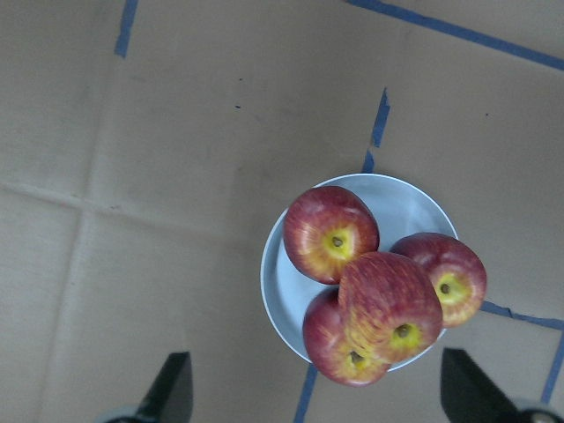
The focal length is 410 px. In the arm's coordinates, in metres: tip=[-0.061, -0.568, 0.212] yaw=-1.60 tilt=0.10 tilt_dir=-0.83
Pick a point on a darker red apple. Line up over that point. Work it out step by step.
Darker red apple: pixel (333, 356)
Where the gripper would land: (282, 268)
Offset right in the picture ≈ 0.035 m
Offset up in the picture ≈ -0.060 m
Picture right, in the arm's axes = (cos(yaw), sin(yaw)) = (cos(-1.60), sin(-1.60)) = (-0.029, -1.000)
Picture up, in the arm's axes = (-sin(yaw), cos(yaw)) = (1.000, -0.029)
Move = offset right × picture right + offset up × picture up = 0.035 × (-0.029, -1.000) + (-0.060) × (1.000, -0.029) = (-0.061, -0.033) m
Target = tip + move = (-0.061, -0.568) + (-0.061, -0.033) = (-0.122, -0.601) m
Distance to move = √((-0.061)² + (-0.033)²) = 0.069 m
Lined up to begin with (within 0.02 m)? 0.069 ≥ 0.02, so no
